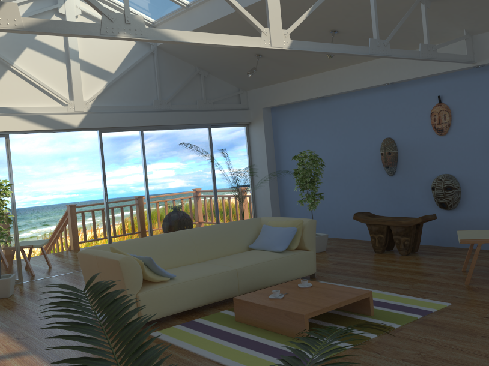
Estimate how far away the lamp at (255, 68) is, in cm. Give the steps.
Endpoints: (260, 54), (248, 77)
Physical size: about 38.3 cm
Apparent size = sqrt((260 - 248)^2 + (77 - 54)^2) = 26 px
Focal length: about 530 px
Distance = focal length * physical size / apparent size = 530 * 38.3 / 26 = 780.7 cm
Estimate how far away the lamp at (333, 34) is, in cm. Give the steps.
Endpoints: (334, 29), (329, 59)
Physical size: about 37.8 cm
Apparent size = sqrt((334 - 329)^2 + (59 - 29)^2) = 30 px
Distance = focal length * physical size / apparent size = 530 * 37.8 / 30 = 667.8 cm
